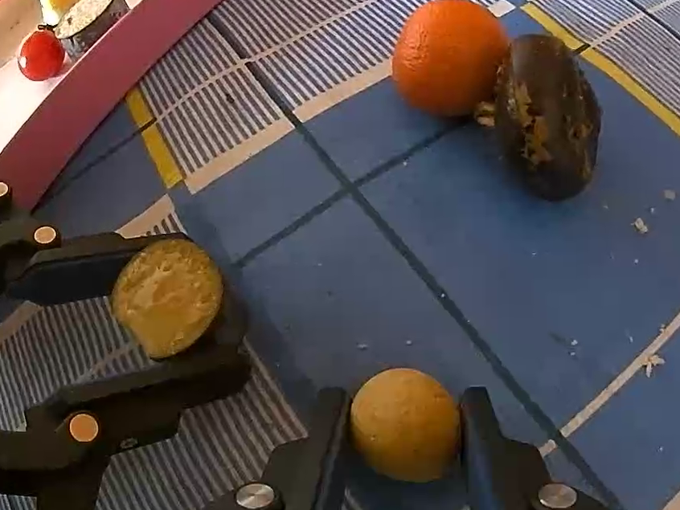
Q: Depth check: which is nearer the camera, the small tan round fruit seen at (403,414) or the orange seen at (452,48)?
A: The small tan round fruit.
Q: Depth reading at the dark fruit seen at (546,106)?
A: Approximately 0.117 meters.
Q: Measure the width of the small tan round fruit seen at (403,414) from the image.
A: Approximately 0.025 meters.
